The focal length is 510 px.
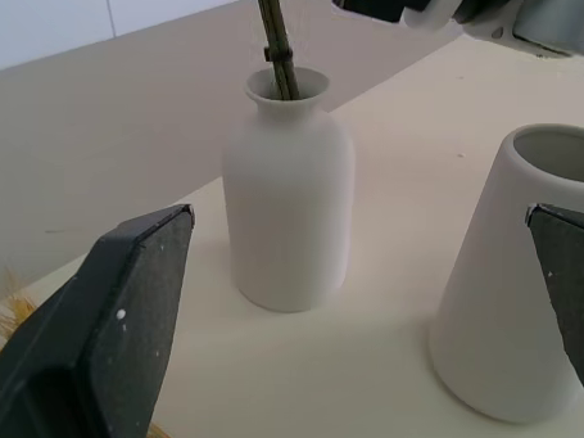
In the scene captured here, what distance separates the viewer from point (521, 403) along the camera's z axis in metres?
0.245

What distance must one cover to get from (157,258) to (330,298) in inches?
9.98

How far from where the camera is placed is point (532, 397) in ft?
0.798

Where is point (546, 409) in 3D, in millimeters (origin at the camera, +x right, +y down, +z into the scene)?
(126, 94, 250)

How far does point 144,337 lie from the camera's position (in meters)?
0.076

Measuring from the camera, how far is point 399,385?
278 mm

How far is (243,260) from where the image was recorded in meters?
0.309

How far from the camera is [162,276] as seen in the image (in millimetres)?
84

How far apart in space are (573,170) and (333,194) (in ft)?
0.389

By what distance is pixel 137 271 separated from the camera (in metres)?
0.073

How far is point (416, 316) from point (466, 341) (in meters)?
0.069

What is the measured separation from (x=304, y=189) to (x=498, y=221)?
0.098 meters

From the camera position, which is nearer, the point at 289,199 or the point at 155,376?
the point at 155,376

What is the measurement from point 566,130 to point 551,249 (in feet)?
0.457

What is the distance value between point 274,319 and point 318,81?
0.147m

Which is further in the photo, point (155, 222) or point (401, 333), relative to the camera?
point (401, 333)

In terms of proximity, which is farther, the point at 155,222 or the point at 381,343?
the point at 381,343

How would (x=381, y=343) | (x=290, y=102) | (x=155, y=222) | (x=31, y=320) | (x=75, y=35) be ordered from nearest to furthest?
(x=31, y=320) < (x=155, y=222) < (x=290, y=102) < (x=381, y=343) < (x=75, y=35)

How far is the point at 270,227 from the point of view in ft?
0.918

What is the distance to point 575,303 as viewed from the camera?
0.086m

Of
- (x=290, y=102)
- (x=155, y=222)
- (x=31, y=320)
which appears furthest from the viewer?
(x=290, y=102)

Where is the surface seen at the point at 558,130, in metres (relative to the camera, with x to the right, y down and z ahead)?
(0.113, -0.038, 0.209)

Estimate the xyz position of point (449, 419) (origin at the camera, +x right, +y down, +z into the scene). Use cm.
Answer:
(8.1, 10.2, 26.2)
